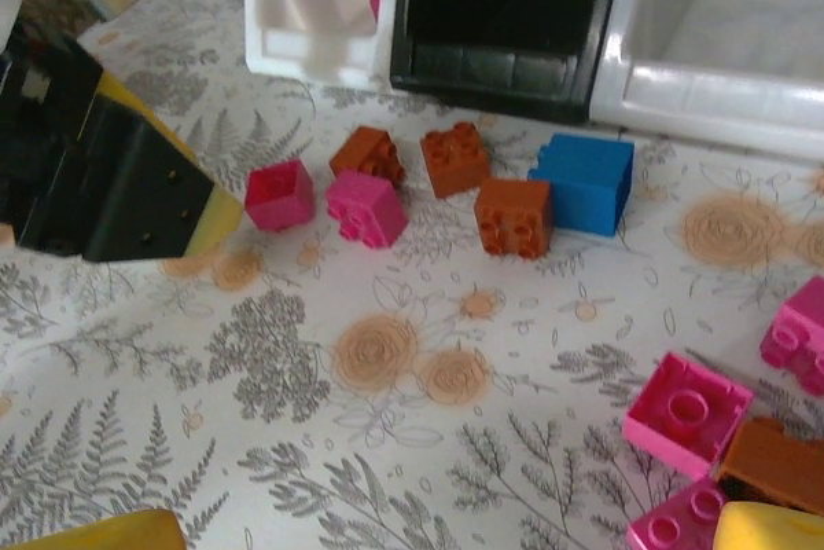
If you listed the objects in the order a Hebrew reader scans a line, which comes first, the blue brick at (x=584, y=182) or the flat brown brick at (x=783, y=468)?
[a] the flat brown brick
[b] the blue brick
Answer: [a]
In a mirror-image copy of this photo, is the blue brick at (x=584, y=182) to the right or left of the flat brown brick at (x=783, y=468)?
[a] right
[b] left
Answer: [a]
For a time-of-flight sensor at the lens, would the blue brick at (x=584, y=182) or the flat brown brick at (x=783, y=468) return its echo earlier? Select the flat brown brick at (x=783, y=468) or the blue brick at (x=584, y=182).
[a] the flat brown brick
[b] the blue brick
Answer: [a]
